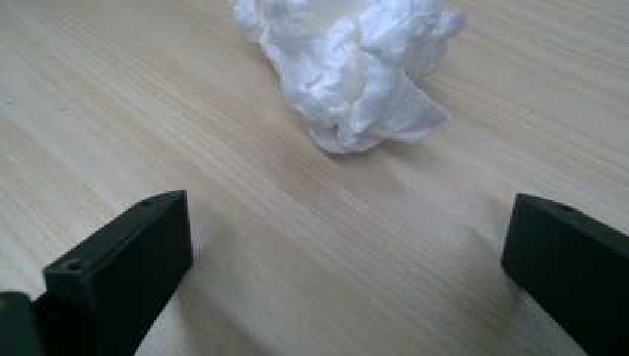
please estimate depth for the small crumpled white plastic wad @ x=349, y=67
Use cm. 9.3 cm
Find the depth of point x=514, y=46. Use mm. 139 mm
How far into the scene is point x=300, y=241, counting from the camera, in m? 0.099 m
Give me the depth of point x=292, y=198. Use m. 0.106 m
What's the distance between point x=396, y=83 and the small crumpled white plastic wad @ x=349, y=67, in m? 0.015 m
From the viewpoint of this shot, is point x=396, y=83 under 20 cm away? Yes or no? yes
